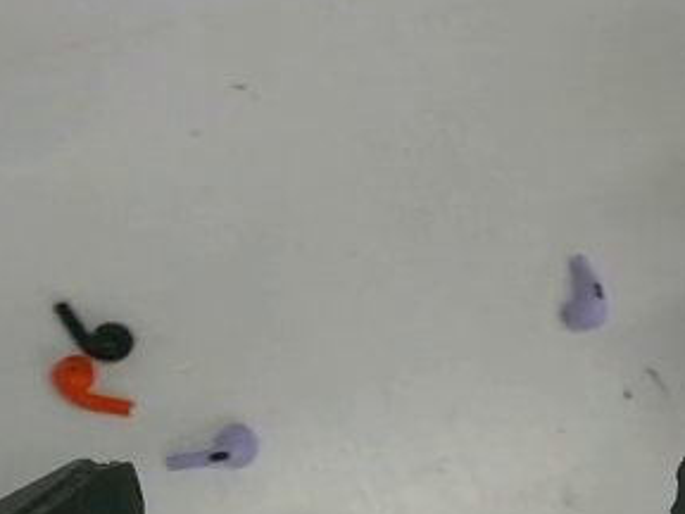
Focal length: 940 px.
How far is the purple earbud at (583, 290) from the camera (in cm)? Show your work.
Real size ≈ 3.1 cm
Opposite edges: (583, 258), (583, 329)
Apparent size = 329 − 258 = 71 px
Distance from the camera = focal length × real size / apparent size = 940 × 3.1 / 71 = 41.0 cm
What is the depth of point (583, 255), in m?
0.408
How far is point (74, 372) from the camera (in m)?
0.339
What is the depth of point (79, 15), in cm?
37.4
